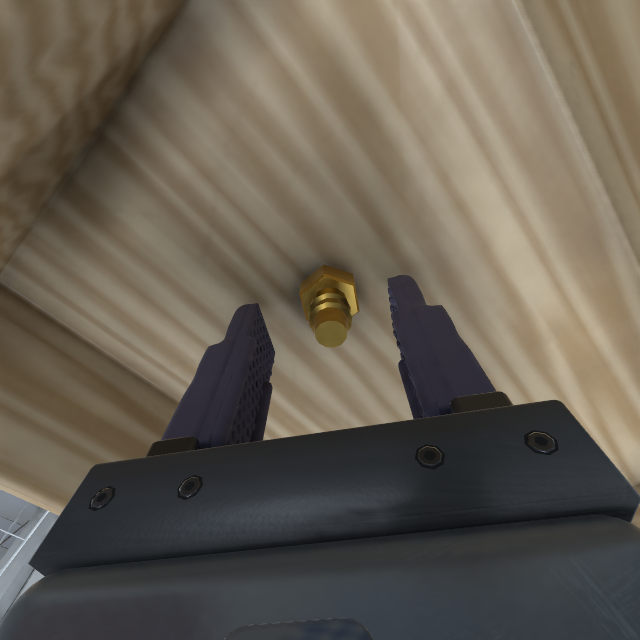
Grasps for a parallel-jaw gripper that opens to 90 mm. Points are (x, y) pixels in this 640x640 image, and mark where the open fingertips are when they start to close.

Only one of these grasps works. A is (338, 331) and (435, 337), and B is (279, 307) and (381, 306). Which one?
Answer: B

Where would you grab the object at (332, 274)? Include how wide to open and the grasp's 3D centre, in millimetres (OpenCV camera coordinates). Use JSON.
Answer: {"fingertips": [[278, 297], [382, 293]], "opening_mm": 52, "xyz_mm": [5, -12, 171]}

